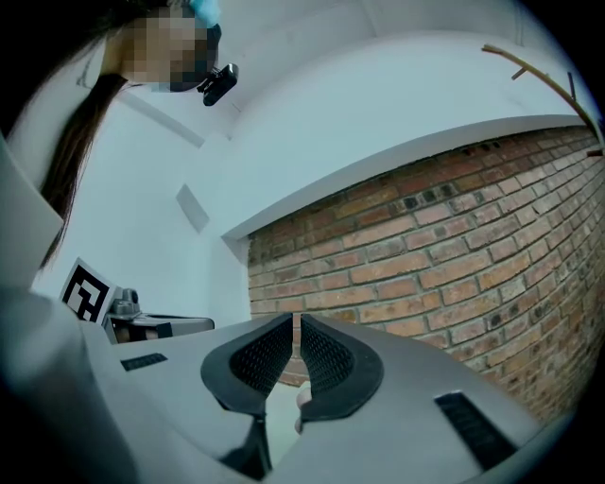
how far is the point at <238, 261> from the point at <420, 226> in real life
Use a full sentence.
As the crow flies, the point at <420, 226> to the point at <238, 261> is 0.74 m.
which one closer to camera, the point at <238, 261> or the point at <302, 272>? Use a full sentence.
Of the point at <238, 261> and the point at <302, 272>, the lower depth value goes to the point at <302, 272>.
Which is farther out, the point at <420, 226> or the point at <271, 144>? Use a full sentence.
When the point at <420, 226> and the point at <271, 144> are compared by camera distance, the farther is the point at <271, 144>.
